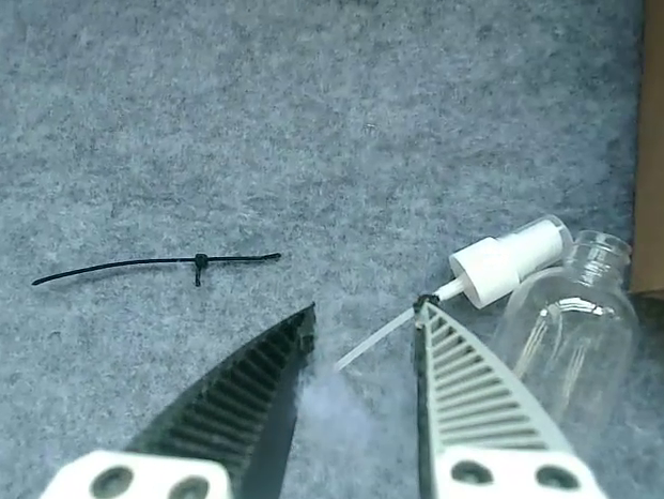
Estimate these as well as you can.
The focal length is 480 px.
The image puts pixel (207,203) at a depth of 21.2 centimeters.
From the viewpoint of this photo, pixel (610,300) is 17.9 centimeters away.
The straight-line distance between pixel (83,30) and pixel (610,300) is 26.1 centimeters.
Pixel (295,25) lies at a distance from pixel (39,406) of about 20.2 centimeters.
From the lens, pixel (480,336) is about 18.9 centimeters away.
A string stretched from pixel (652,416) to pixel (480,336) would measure 6.6 centimeters.
